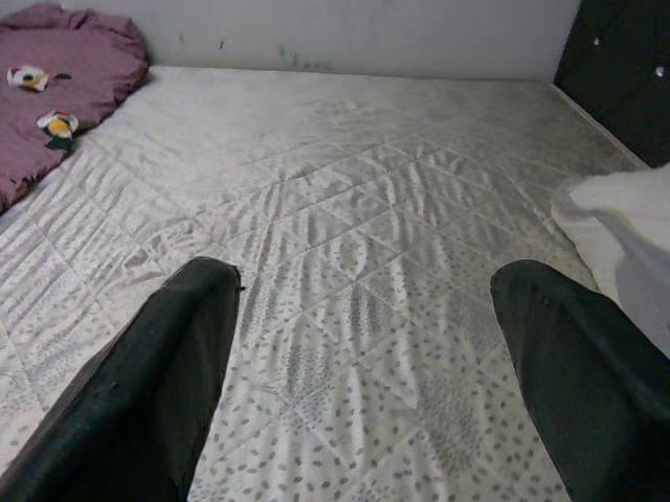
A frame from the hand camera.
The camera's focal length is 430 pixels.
camera range to the point at 610,358	7 cm
camera depth of the point at 580,337	7 cm
depth at the point at 121,263	61 cm
the point at 275,96 or the point at 637,291 in front	The point at 637,291
the point at 84,153 distance from viewpoint	85 cm
